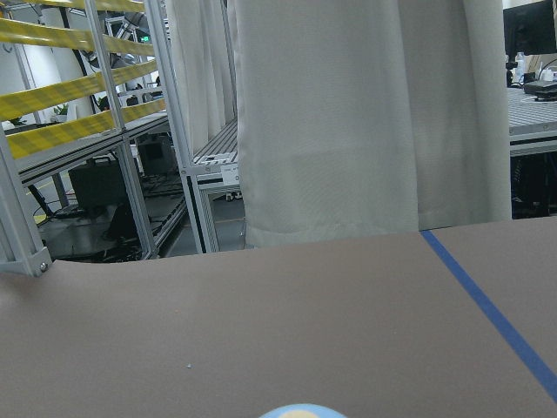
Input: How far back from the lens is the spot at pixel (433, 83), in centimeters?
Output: Maybe 88.4 cm.
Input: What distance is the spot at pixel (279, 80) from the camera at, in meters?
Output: Around 0.894 m.
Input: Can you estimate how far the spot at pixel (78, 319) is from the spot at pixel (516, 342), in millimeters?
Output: It's about 317 mm.
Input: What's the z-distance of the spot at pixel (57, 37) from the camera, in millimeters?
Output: Looks like 1655 mm.
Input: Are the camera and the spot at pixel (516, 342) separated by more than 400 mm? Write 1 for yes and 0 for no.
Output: 0
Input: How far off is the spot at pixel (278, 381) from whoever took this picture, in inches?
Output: Roughly 9.2 in.
